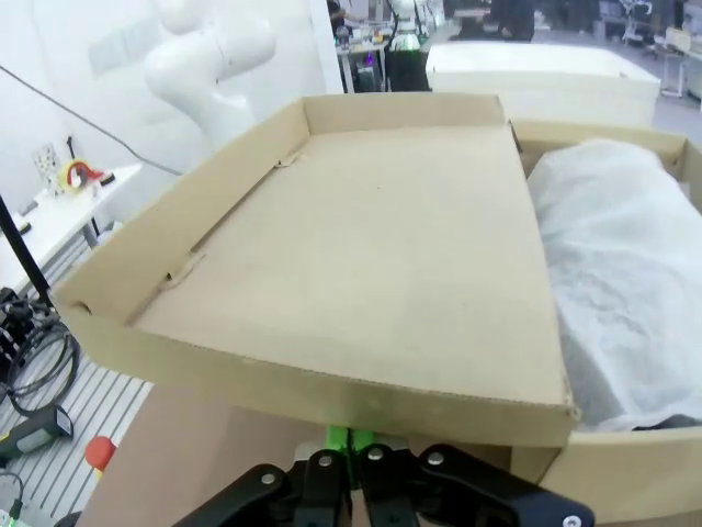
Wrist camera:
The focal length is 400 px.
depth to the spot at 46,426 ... 43 cm.
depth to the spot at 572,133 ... 33 cm.
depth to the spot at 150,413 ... 31 cm.
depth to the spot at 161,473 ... 27 cm.
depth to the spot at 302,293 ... 18 cm.
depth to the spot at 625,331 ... 18 cm.
